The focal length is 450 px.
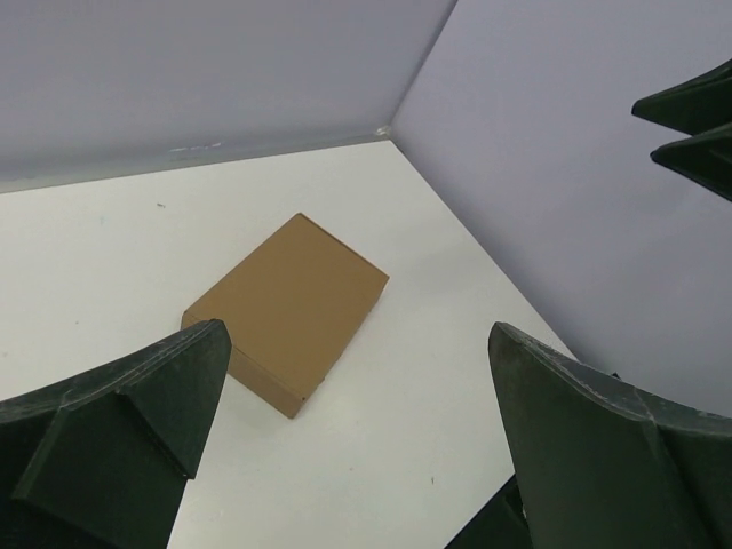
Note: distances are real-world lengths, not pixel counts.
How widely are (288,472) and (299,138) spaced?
2.178ft

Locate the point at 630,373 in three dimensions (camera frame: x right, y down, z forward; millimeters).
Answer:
(498, 181, 850)

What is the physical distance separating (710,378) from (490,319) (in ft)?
1.227

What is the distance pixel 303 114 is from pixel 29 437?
2.991ft

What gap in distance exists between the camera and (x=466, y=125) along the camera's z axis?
95.4 centimetres

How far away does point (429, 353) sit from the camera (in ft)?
2.424

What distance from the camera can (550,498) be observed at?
98 millimetres

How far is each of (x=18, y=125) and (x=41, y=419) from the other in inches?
27.66

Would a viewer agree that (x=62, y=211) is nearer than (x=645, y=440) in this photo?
No

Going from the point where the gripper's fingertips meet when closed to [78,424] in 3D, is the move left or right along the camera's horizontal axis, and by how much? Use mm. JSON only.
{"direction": "left", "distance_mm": 46}

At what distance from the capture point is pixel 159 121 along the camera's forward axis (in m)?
0.711

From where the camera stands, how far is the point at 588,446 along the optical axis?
0.266 feet

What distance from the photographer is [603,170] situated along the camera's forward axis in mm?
777

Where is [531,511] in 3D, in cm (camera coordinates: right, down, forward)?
(4.0, 5.8, 11.0)

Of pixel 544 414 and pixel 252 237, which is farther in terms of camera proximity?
pixel 252 237

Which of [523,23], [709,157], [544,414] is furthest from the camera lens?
[523,23]

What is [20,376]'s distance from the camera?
487mm

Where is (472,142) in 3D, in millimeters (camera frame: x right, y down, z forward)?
(218, -292, 954)

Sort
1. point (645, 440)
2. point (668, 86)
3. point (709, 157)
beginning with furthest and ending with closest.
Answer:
point (668, 86)
point (709, 157)
point (645, 440)

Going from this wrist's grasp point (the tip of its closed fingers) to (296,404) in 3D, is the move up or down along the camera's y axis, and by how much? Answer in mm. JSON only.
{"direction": "down", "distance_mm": 137}

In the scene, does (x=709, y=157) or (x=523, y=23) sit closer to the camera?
(x=709, y=157)

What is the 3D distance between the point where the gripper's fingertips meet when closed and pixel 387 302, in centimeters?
61.9

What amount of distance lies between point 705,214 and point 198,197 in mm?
803

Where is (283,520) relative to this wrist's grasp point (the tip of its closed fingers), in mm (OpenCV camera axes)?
(-96, 261, 360)

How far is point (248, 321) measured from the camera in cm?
56.8

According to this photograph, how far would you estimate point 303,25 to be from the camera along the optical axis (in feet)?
2.397

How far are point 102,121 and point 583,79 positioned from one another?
2.540ft
